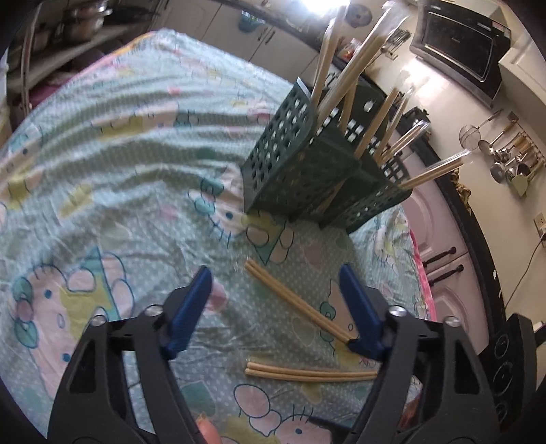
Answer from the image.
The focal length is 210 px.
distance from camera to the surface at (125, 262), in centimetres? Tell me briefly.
About 12.1cm.
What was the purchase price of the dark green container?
That cannot be determined from the photo.
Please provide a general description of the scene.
The image shows a kitchen viewed at a tilt, with a patterned cloth spread over a surface in the foreground. A dark green container holding several long utensils rests on the cloth, and slender wooden sticks lie nearby. Parts of a black gripper are visible at the bottom, while cabinets and hanging utensils appear in the background.
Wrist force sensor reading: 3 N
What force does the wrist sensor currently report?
It reports 3 N.
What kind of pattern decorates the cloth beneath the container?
A printed cartoon-like pattern.
